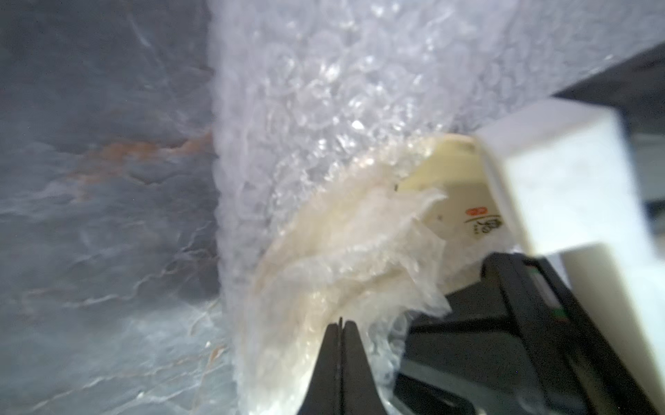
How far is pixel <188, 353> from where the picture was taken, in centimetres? 10.3cm
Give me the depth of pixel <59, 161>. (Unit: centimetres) 6.4cm
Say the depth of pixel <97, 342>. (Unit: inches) 3.4in
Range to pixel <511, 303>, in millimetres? 88mm
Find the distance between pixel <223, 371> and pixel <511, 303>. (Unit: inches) 5.2in
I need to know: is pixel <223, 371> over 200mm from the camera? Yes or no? No
